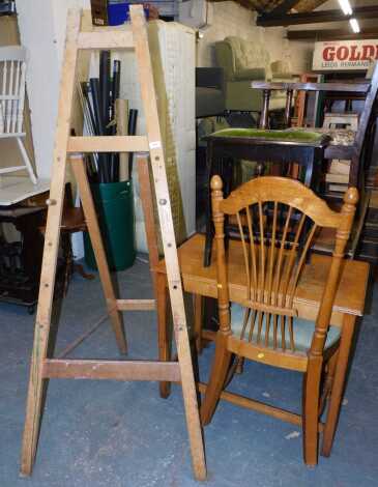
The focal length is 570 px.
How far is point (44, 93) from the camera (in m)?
3.56
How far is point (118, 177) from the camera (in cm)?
373.1
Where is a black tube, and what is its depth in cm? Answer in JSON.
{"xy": [113, 114], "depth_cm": 364.2}
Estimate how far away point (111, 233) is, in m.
3.67
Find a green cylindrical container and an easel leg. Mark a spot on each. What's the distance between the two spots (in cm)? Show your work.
Green cylindrical container: at (114, 225), depth ≈ 366.7 cm
Easel leg: at (49, 250), depth ≈ 199.8 cm
Offset across the image ≈ 14.0 cm
Depth offset = 366.7 - 199.8 = 166.9 cm
Distance = √(offset across the image² + depth offset²) = √(14.0² + 166.9²) = 167.5 cm
